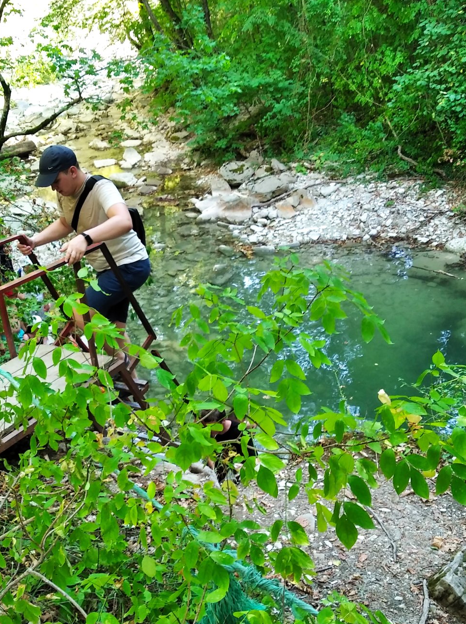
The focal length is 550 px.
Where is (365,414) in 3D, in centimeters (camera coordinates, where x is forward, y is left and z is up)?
(690, -162, -128)

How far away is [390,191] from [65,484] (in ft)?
36.5

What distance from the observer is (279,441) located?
19.9ft

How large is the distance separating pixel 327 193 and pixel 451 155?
259cm

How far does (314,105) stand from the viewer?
15.3 m

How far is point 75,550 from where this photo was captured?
2.92m

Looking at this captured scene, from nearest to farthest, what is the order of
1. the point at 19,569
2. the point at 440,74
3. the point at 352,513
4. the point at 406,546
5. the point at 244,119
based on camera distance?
the point at 352,513, the point at 19,569, the point at 406,546, the point at 440,74, the point at 244,119

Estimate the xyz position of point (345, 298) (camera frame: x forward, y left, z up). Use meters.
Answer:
(2.20, -0.43, 0.05)

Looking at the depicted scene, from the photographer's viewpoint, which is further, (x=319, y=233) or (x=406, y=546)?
(x=319, y=233)

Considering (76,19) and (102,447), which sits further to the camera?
(76,19)

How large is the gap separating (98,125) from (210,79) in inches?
268

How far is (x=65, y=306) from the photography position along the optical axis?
2.23m

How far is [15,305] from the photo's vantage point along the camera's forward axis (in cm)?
679

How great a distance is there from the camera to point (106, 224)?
395 cm

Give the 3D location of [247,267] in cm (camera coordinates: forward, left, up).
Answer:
(1120, -27, 86)

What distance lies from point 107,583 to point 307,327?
7.28m

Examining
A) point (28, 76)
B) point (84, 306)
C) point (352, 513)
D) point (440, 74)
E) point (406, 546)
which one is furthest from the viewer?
point (28, 76)

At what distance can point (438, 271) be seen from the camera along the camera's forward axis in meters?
10.2

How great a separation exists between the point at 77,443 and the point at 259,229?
10674 mm

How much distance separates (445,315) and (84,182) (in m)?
6.50

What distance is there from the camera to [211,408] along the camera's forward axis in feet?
6.99

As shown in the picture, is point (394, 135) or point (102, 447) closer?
point (102, 447)

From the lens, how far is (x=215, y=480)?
14.8ft
